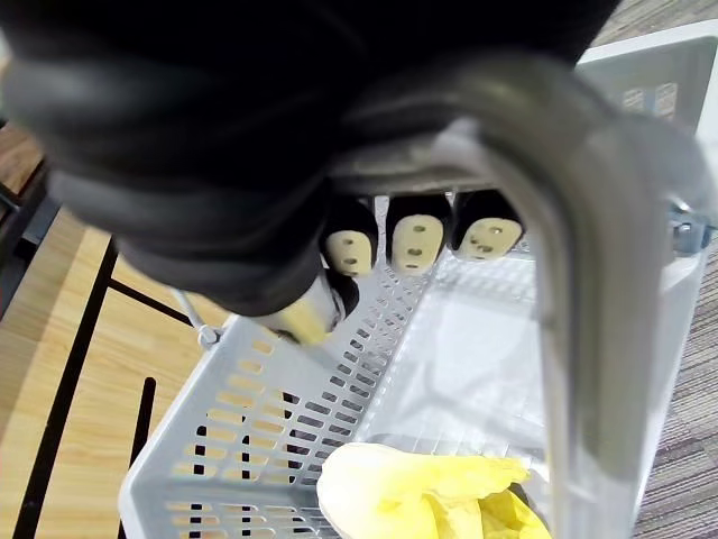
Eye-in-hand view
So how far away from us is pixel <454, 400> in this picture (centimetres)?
32.8 cm.
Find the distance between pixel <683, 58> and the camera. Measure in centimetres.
14.6 cm.
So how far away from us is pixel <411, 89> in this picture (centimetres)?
5.2 cm.
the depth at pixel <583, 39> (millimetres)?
50 mm.
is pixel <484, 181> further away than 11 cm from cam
No.
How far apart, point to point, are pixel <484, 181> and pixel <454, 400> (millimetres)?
304 mm.
